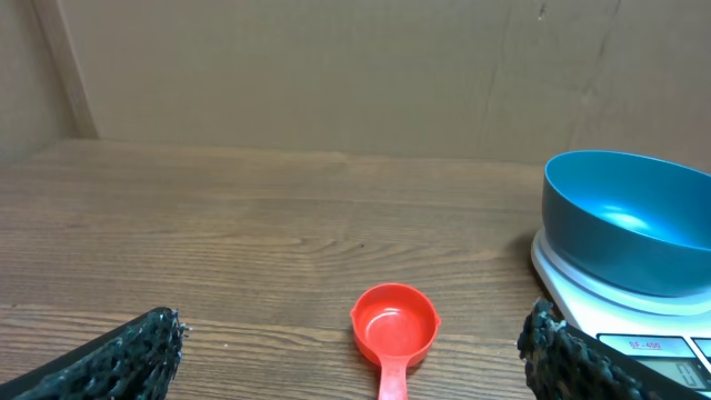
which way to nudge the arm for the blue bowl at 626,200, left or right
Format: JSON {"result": "right"}
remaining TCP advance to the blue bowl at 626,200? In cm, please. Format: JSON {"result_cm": 26.7}
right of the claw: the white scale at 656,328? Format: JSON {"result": true}
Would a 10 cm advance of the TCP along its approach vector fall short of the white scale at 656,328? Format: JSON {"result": true}
